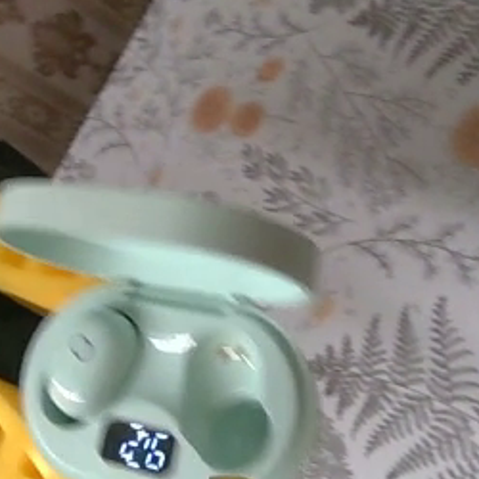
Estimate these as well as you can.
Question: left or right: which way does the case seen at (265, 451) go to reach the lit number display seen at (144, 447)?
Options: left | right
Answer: left

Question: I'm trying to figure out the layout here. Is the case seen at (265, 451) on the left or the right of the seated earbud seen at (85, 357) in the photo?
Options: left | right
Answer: right

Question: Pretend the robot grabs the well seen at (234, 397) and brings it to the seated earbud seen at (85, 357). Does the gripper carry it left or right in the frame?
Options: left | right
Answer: left

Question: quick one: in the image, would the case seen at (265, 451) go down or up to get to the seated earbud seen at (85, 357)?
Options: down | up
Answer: up

